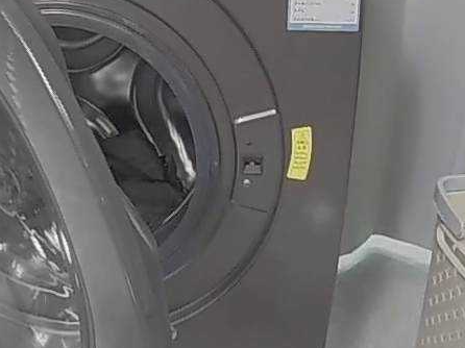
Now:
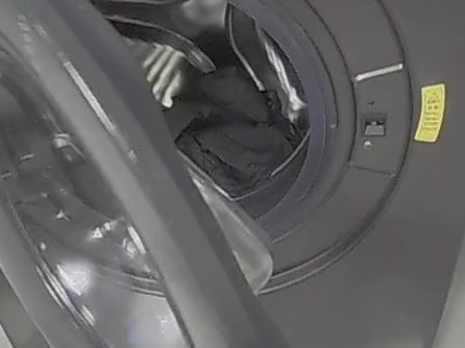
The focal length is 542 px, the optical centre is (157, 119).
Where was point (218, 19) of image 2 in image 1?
[124, 92]
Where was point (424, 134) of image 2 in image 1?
[295, 173]
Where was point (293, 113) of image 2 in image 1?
[183, 171]
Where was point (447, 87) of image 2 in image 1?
[313, 130]
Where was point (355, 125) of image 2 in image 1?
[235, 164]
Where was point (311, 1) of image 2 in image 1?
[199, 52]
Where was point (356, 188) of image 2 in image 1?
[237, 225]
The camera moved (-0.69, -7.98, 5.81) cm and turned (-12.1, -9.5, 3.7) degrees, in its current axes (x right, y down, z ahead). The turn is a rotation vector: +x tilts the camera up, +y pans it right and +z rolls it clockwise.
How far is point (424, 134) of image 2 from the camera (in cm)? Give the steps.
Same point in image 1: (295, 173)
Lens distortion: too large to triangulate
Depth by eye ≈ 43.5 cm
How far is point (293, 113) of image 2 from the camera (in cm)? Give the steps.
Same point in image 1: (183, 171)
Lens distortion: small
Without the rotation = (183, 171) rotated by (12.1, 9.5, -3.7) degrees = (275, 51)
Disparity in y = 51 − 113 = -62 px
Pixels from centre = 51 − 119 = -68 px
Depth = (focal length × move down − pixels from centre × move ahead) / disparity = (542 × (-7.98) − (-68) × 5.81) / (-62) = (-4325.16 − (-395.08)) / (-62) = -3930.08 / (-62) = 63.4 cm
